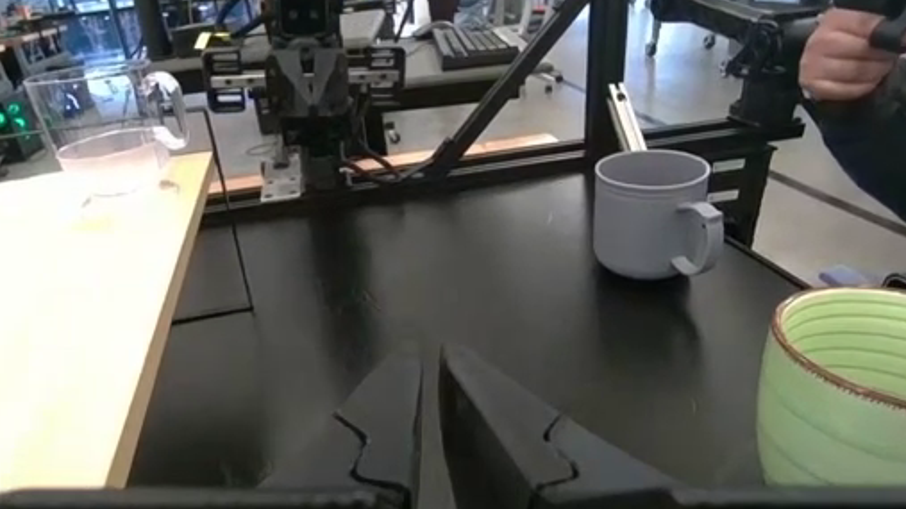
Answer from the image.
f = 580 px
Q1. If the camera's view of one object were obstructed by the other after lining them up, which would be getting obstructed, the green mug at (x=849, y=393) or the grey mug at (x=660, y=227)?
Options: the grey mug | the green mug
A1. the grey mug

Q2. Suppose a sheet of paper hides the photo's left half. Would most of the green mug at (x=849, y=393) be hidden?
Options: yes | no
A2. no

Q3. If you guide a person sharing the camera's view toward the green mug at (x=849, y=393) by clock directions, with 12 straight ahead, is it closer to 3 o'clock or 9 o'clock?
Options: 3 o'clock | 9 o'clock
A3. 3 o'clock

